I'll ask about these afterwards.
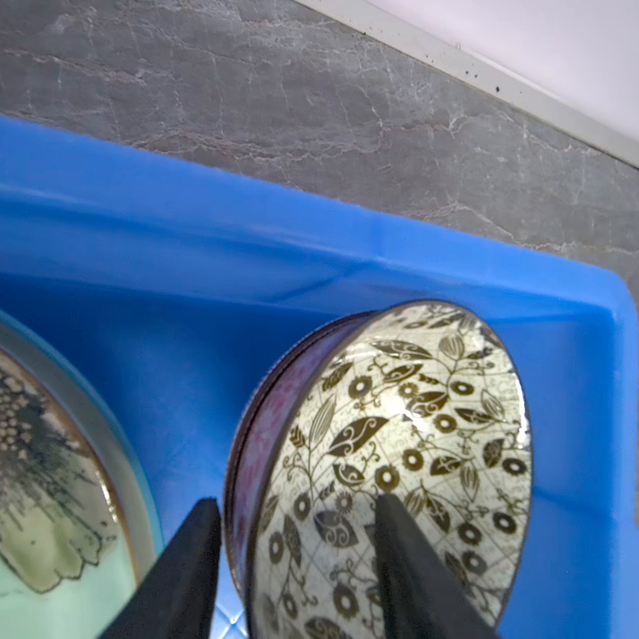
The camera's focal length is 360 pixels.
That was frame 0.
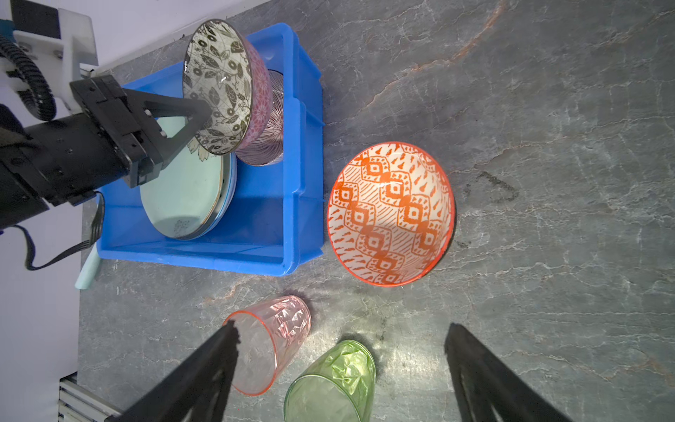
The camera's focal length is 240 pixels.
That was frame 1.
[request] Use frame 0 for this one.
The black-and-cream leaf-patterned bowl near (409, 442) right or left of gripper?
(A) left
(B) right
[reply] (B) right
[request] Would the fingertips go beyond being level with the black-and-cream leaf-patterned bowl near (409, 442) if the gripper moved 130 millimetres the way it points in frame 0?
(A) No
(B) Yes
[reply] (B) Yes
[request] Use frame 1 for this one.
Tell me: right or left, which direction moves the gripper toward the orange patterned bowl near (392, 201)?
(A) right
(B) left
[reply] (A) right
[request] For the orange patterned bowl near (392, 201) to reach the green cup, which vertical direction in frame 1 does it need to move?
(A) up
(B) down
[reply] (B) down
